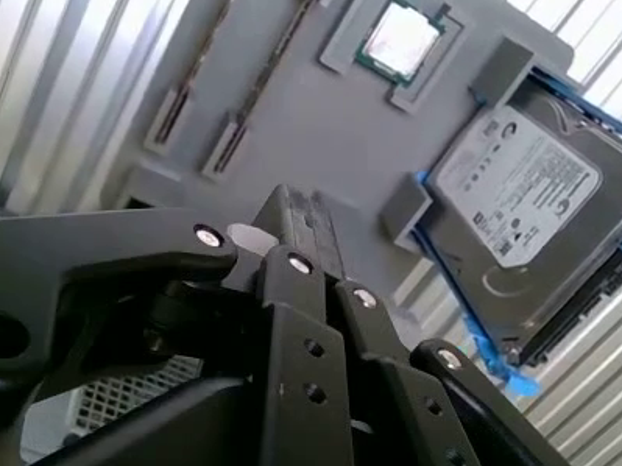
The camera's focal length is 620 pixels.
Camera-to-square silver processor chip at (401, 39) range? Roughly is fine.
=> about 33 centimetres
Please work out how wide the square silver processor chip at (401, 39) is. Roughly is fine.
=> about 3 centimetres
